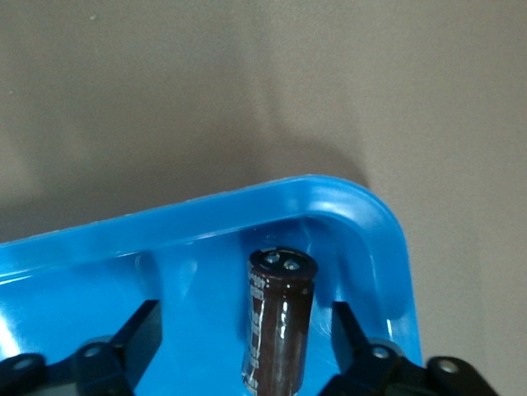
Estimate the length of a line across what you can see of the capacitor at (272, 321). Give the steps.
Physical span ~ 2.4 cm
Endpoints: (251, 320), (309, 323)
Span in pixels = sqrt((309 - 251)**2 + (323 - 320)**2) = 58 px
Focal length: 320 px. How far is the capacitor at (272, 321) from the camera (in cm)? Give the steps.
Depth = focal length * physical span / span in pixels = 320 * 2.4 / 58 = 13.2 cm
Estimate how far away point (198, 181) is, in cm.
14.5
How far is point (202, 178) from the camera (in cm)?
14.5
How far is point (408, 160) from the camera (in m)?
0.139
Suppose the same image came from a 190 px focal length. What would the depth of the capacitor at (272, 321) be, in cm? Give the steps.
Depth = focal length * physical span / span in pixels = 190 * 2.4 / 58 = 7.9 cm
